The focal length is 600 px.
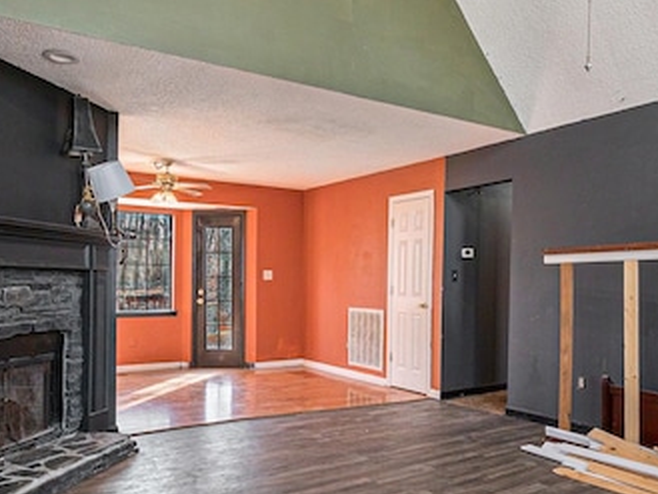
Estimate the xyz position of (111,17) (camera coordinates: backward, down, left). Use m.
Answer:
(-3.41, -1.26, 1.19)

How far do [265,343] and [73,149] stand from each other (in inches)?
185

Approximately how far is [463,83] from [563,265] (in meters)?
1.69

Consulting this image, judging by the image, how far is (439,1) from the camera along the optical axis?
4.76 meters

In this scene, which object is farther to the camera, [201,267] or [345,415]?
[201,267]

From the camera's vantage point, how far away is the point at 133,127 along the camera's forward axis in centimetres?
544

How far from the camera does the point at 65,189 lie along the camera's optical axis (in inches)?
174

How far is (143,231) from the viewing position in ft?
28.3

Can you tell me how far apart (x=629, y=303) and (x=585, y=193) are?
1.30 metres

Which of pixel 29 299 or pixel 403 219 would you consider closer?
pixel 29 299

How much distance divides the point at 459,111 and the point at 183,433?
135 inches

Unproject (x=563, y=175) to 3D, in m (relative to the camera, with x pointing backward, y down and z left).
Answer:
(-5.13, -0.63, -2.06)

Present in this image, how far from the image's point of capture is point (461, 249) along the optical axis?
251 inches

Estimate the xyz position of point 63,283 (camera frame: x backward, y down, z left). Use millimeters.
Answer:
(-4288, 258, 1843)

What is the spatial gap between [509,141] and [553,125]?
519 millimetres

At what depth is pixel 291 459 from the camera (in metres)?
4.08

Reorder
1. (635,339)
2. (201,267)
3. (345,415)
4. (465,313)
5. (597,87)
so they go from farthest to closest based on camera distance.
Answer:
(201,267)
(465,313)
(345,415)
(597,87)
(635,339)

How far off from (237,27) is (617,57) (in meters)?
2.71

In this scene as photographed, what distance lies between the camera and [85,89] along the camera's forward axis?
4.34 m

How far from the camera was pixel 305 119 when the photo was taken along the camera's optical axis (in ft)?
16.3

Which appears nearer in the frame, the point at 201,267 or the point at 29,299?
the point at 29,299

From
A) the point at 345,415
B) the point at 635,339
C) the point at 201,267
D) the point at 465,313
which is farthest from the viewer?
the point at 201,267

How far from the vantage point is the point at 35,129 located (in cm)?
414
